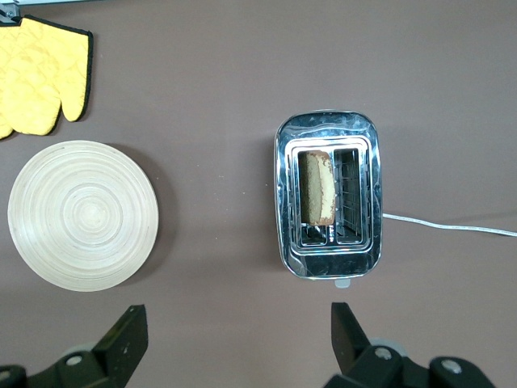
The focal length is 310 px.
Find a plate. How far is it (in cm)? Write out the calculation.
Position in the image: (83, 209)
Edge pixels: (8, 216), (157, 216)
Size in pixels = 157 - 8 = 149 px
Physical size ≈ 30.6 cm
Depth = focal length * physical size / size in pixels = 310 * 30.6 / 149 = 63.7 cm
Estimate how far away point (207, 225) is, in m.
0.647
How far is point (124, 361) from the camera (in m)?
0.125
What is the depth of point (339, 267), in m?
0.461
